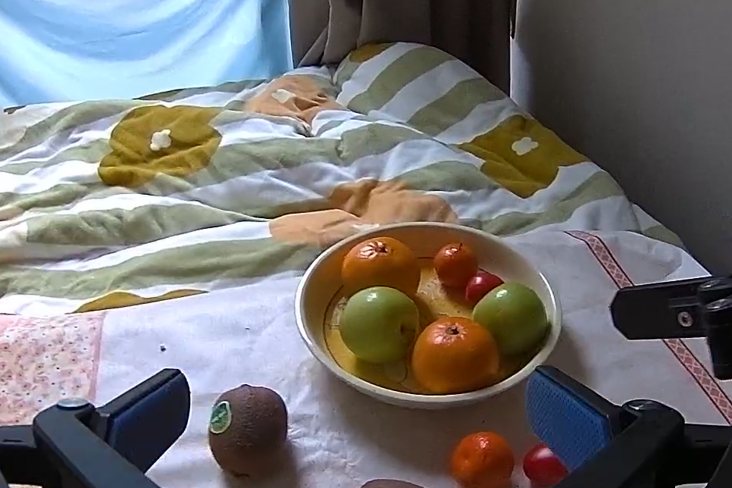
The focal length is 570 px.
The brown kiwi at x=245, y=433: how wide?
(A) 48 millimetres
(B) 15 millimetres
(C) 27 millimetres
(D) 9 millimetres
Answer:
(A)
